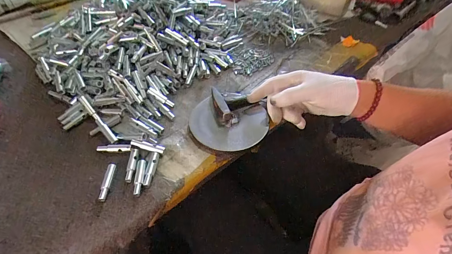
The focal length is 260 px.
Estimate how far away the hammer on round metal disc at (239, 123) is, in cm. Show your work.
Edge pixels: (188, 118), (269, 118)
True span ≈ 13.0 cm
Span in the image = 269 − 188 = 81 px
Distance from the camera = focal length × true span ÷ span in the image = 260 × 13.0 ÷ 81 = 41.7 cm
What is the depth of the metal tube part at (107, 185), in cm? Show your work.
Edge pixels: (112, 163), (101, 201)
True span ≈ 5.4 cm
Span in the image = √((112 − 101)² + (201 − 163)²) = 40 px
Distance from the camera = focal length × true span ÷ span in the image = 260 × 5.4 ÷ 40 = 35.1 cm
